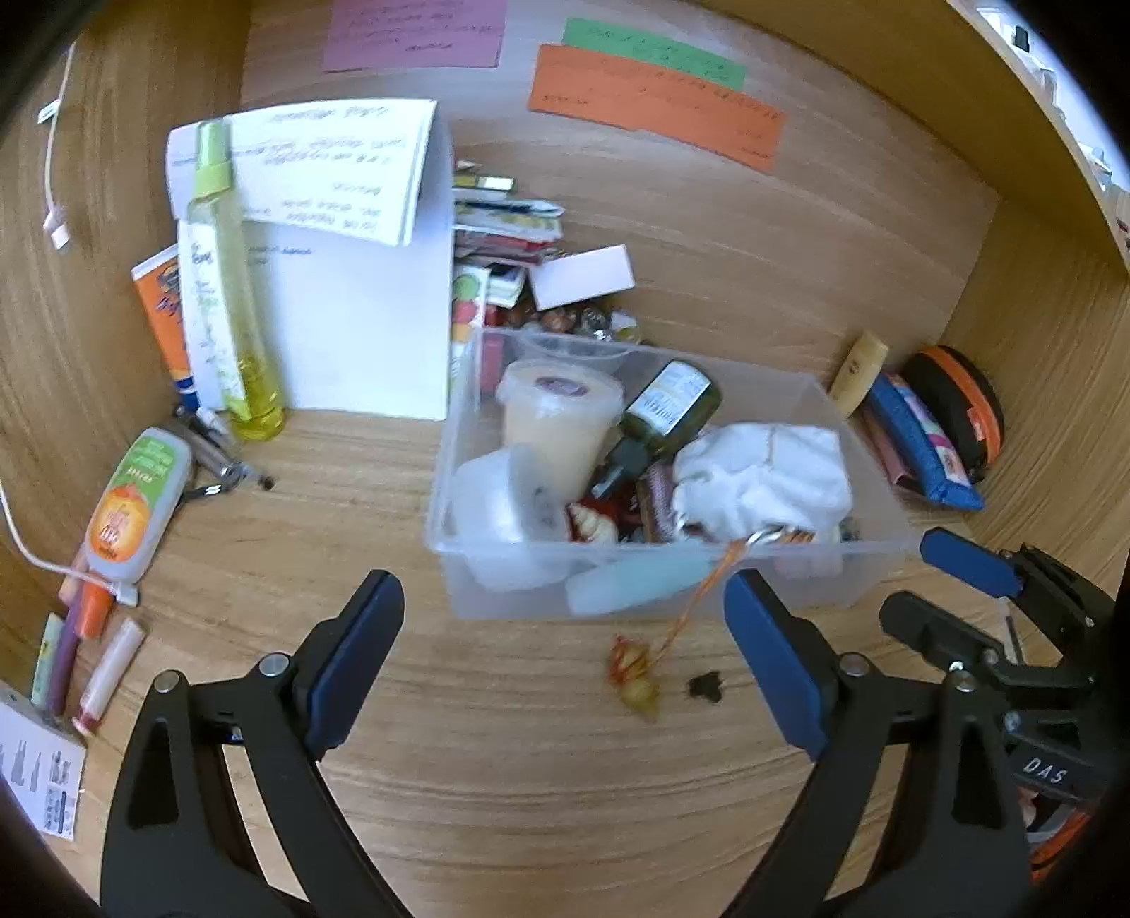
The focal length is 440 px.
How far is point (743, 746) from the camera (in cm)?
17.0
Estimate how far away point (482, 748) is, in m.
0.157
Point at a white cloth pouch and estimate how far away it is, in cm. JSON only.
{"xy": [767, 477], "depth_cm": 18.3}
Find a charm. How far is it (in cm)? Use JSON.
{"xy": [636, 678], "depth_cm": 17.9}
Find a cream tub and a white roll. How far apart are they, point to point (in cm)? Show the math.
Cream tub: at (558, 424), depth ≈ 21.3 cm
White roll: at (506, 502), depth ≈ 16.8 cm
Gap across the image ≈ 3.9 cm
Depth gap = 21.3 − 16.8 = 4.5 cm
Straight-line distance = √(gap across the image² + depth gap²) = √(3.9² + 4.5²) = 6.0 cm
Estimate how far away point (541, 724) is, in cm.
17.0
